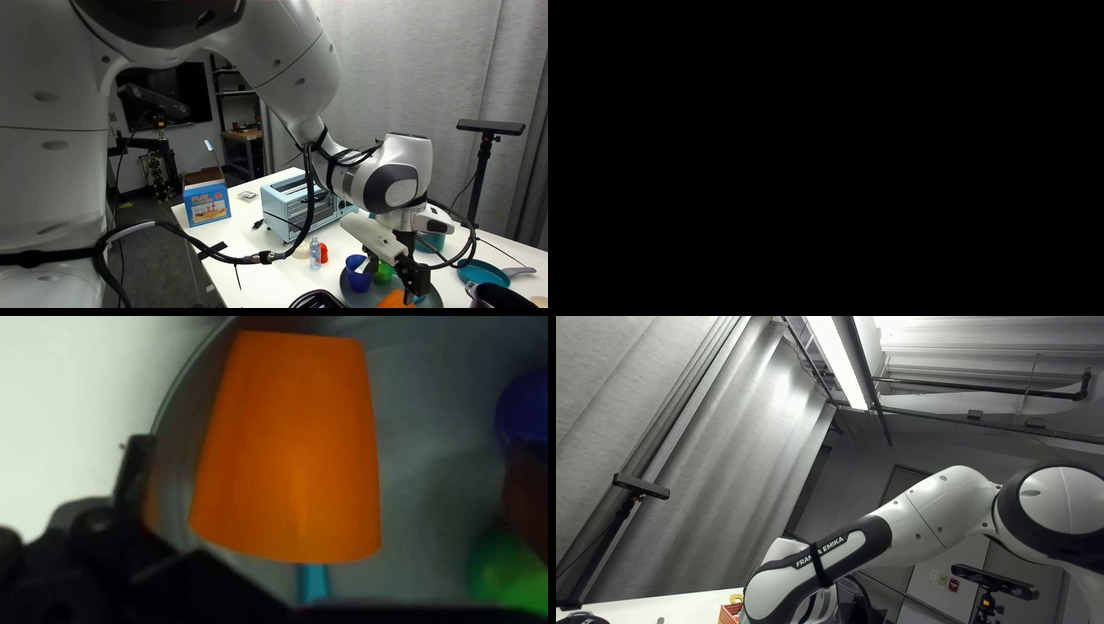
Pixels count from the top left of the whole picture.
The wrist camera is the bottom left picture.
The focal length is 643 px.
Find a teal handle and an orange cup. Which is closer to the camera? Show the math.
Teal handle: at (313, 583), depth ~ 31.7 cm
Orange cup: at (294, 443), depth ~ 23.0 cm
Depths: 23.0 < 31.7
Answer: orange cup
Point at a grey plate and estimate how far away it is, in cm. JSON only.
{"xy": [447, 319], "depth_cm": 27.9}
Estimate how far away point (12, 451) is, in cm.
30.3
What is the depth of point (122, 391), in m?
0.295
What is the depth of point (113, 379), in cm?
29.3
